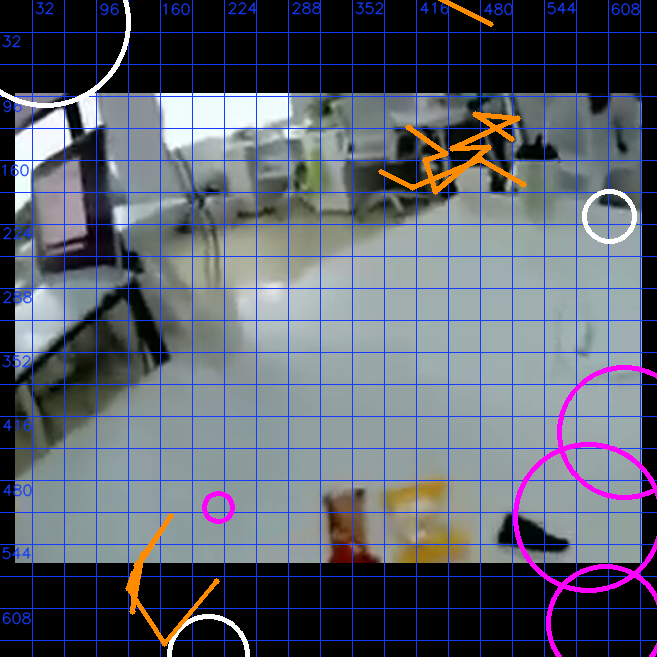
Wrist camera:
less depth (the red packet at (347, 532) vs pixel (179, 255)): red packet at (347, 532)
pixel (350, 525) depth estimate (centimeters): 33.1
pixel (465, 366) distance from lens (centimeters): 49.2
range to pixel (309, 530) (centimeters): 35.1
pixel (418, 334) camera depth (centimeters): 57.0
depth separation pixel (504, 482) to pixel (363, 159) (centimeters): 327.6
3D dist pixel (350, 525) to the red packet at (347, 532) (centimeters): 0.7
